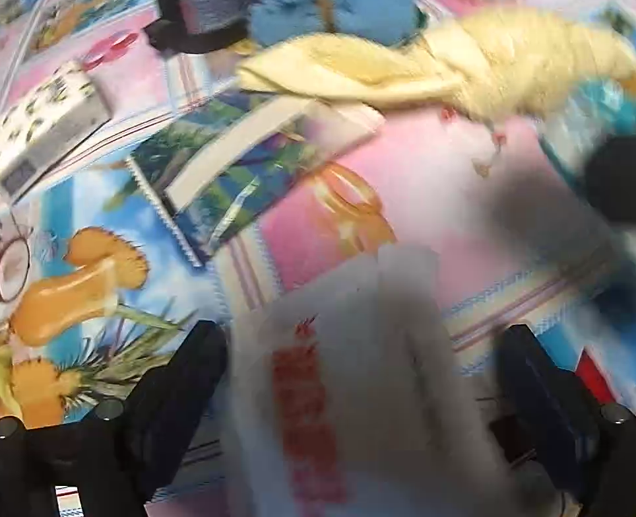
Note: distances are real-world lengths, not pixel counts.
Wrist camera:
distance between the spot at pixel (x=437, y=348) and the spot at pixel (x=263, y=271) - 6.2 centimetres.
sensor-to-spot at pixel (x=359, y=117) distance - 15.0 centimetres.
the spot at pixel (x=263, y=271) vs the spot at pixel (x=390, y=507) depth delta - 4.2 centimetres.
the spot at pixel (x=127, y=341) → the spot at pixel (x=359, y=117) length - 11.9 centimetres.
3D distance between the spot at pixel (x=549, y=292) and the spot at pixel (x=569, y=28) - 11.5 centimetres.
